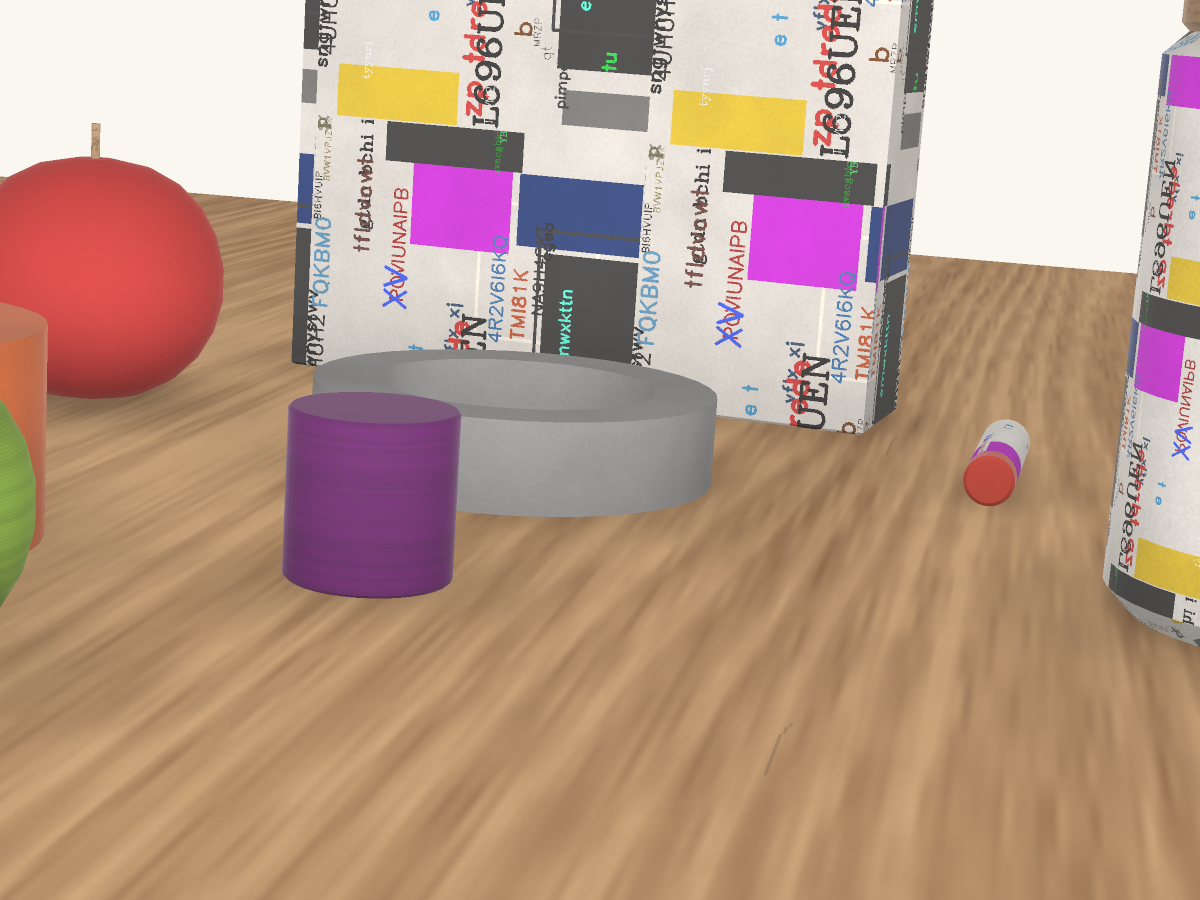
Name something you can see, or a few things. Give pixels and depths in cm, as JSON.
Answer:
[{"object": "marker", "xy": [996, 463], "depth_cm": 59.8}]

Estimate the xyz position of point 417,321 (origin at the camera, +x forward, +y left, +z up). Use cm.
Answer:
(73.3, 6.0, 4.2)

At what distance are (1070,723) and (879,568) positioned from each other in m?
0.112

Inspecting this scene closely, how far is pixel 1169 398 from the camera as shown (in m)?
0.472

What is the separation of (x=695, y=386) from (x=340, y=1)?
20.0cm

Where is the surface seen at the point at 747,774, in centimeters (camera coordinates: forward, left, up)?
(37.8, -2.5, -5.5)

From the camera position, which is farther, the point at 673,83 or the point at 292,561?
the point at 673,83

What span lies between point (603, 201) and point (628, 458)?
0.544 ft

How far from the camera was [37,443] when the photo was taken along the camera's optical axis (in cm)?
49.0

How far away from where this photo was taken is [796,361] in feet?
2.274

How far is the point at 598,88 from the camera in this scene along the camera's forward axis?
699mm

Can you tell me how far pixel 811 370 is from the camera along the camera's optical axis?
692 mm

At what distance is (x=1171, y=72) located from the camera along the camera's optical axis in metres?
0.472

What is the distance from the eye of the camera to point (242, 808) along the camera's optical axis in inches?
13.69

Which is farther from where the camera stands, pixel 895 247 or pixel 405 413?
pixel 895 247

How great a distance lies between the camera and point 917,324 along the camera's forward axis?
95.0cm

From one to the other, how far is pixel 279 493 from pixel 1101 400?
0.343 meters

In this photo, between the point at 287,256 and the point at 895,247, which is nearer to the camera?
the point at 895,247
